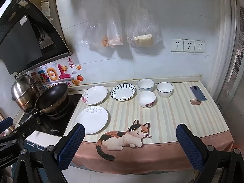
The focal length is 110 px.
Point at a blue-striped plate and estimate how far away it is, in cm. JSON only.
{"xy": [123, 91], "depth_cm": 80.3}
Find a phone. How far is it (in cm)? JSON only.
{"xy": [198, 93], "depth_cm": 67.6}
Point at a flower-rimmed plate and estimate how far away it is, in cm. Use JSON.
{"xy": [95, 95], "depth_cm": 81.3}
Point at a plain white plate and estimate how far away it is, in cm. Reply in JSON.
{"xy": [92, 120], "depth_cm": 63.0}
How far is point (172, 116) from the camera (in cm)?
57.7
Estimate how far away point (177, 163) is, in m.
0.422
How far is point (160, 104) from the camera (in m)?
0.664
